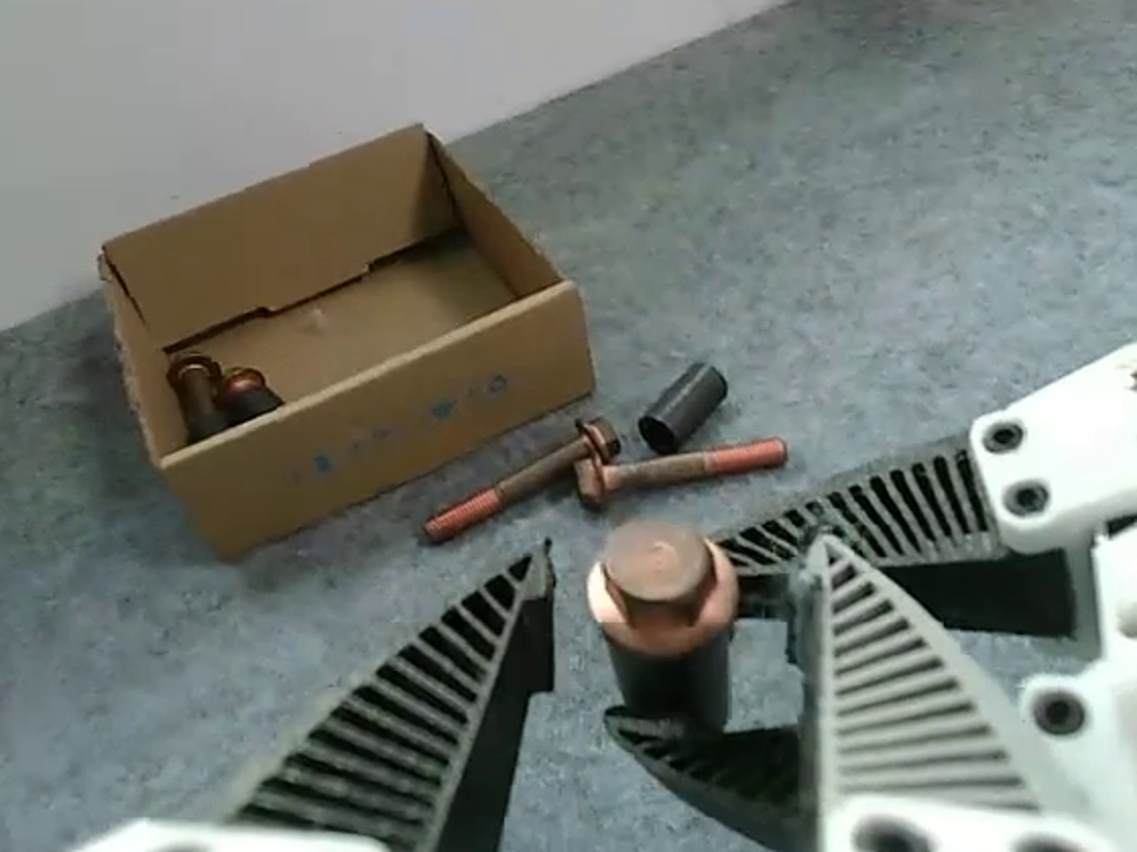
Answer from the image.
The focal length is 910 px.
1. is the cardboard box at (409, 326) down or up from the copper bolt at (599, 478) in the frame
up
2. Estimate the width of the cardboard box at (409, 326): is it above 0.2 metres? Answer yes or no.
no
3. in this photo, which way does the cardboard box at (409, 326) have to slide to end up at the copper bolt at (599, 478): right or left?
right
